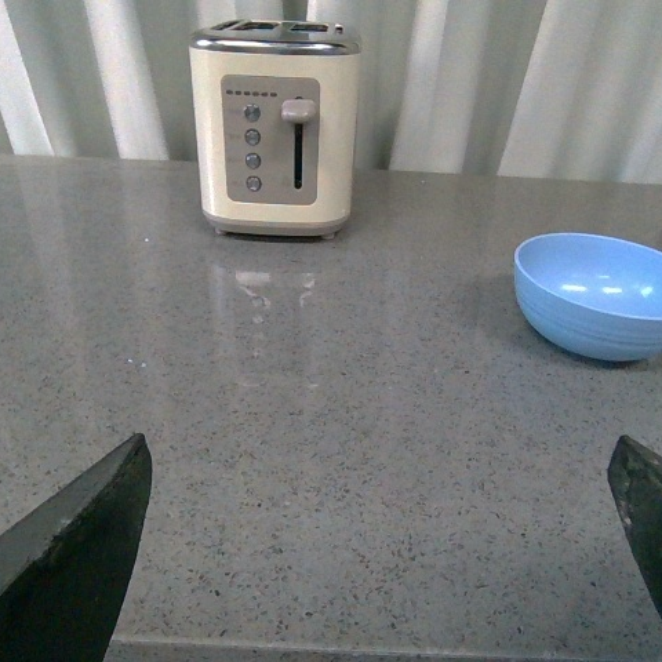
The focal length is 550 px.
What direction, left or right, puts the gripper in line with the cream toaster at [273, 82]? left
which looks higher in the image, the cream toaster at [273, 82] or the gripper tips the cream toaster at [273, 82]
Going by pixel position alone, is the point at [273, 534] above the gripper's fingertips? no
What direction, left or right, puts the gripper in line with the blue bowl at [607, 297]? right
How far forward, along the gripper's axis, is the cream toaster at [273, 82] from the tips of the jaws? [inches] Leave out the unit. 16.7
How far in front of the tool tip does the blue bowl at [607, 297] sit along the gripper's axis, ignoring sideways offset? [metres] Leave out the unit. 0.315
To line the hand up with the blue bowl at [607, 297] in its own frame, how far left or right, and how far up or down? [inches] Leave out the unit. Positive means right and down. 8.5, 4.7
